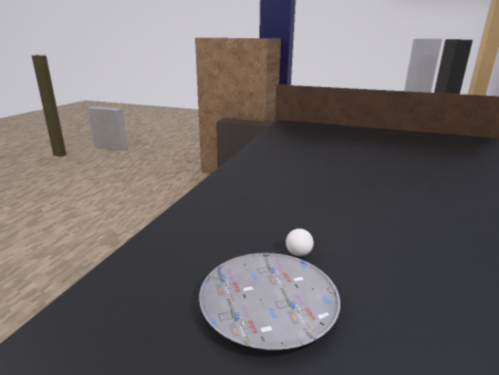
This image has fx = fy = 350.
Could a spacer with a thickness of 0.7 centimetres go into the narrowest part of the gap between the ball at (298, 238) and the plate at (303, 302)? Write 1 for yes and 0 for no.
1
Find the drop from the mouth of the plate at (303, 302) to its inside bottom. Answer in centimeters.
about 1.0 centimetres
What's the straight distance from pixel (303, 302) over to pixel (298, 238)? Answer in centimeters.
about 9.9 centimetres
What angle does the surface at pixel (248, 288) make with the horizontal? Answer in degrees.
about 0 deg
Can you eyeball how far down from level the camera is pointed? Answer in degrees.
about 23 deg
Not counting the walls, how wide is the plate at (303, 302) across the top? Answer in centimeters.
about 16.3 centimetres
